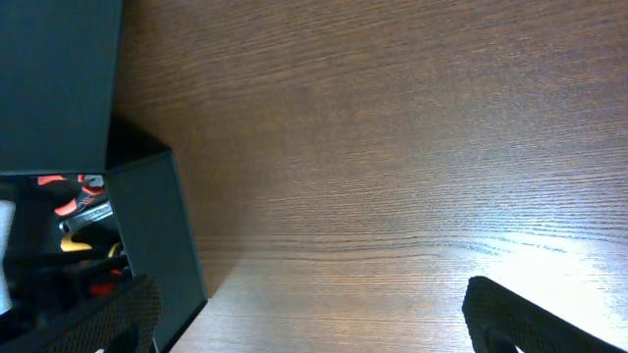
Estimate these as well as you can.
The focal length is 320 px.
From the camera, how far is pixel 456,125? A rough figure will do. Tell me briefly.
Answer: Depth: 25cm.
Camera-to-pixel 539,285 range? A rough figure will do. Answer in a sentence.
Answer: The depth is 27cm.
Find the distance between pixel 302,144 and pixel 539,285. A rough figure will do. Tell me briefly.
Answer: Approximately 24cm.
